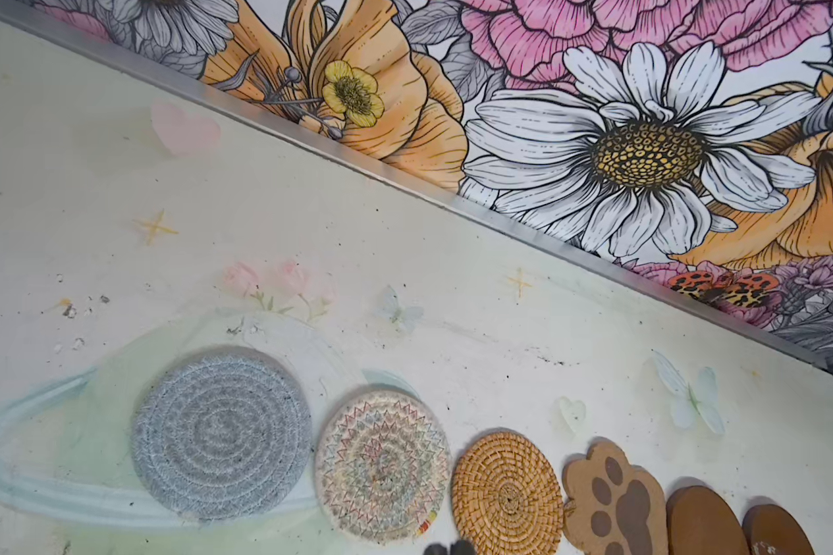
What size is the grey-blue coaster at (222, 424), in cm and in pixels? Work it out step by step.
True size: about 10.5 cm
Edges: (210, 351), (232, 516)
Apparent size = sqrt((232 - 210)^2 + (516 - 351)^2) = 166 px
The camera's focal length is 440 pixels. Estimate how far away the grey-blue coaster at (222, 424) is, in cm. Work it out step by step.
Distance from the camera = focal length * true size / apparent size = 440 * 10.5 / 166 = 27.8 cm
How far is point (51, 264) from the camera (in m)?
0.30
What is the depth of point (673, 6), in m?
0.33
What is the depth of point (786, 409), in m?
0.60
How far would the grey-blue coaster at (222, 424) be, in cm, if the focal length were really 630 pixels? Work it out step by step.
Distance from the camera = focal length * true size / apparent size = 630 * 10.5 / 166 = 39.8 cm
